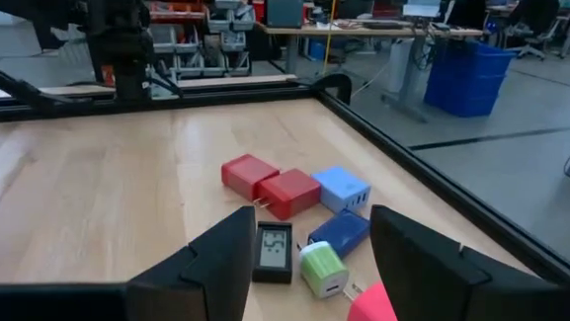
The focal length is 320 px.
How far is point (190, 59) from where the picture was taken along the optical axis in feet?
7.065

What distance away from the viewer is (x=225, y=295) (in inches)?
2.81

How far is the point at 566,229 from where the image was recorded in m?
1.657

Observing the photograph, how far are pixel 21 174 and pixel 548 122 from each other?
3.813 m

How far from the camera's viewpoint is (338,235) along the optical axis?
301mm

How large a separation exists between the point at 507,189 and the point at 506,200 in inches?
5.61

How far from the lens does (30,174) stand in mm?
390

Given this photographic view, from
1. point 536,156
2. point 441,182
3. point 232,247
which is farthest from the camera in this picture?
point 536,156

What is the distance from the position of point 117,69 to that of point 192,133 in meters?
0.180

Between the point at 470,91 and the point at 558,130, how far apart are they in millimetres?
835

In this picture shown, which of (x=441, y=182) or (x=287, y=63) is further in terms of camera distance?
(x=287, y=63)

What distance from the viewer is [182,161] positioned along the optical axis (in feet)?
1.427

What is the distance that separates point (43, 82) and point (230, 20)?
163.3 centimetres

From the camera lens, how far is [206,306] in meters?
0.060

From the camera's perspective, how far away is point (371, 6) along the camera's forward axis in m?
3.347

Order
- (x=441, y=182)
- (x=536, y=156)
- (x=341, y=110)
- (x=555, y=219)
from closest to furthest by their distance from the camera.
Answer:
(x=441, y=182), (x=341, y=110), (x=555, y=219), (x=536, y=156)

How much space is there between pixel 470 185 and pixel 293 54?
155.7cm

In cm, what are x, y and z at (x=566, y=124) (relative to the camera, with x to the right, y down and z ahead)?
(258.2, -32.6, 295.0)

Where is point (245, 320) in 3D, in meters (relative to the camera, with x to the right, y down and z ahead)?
(-0.030, 0.121, 0.239)

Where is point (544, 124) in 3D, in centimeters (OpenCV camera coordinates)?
(236.7, -32.4, 292.6)

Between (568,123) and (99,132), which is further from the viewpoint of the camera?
(568,123)

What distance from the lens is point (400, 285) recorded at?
84mm

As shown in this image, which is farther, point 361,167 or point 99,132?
point 99,132
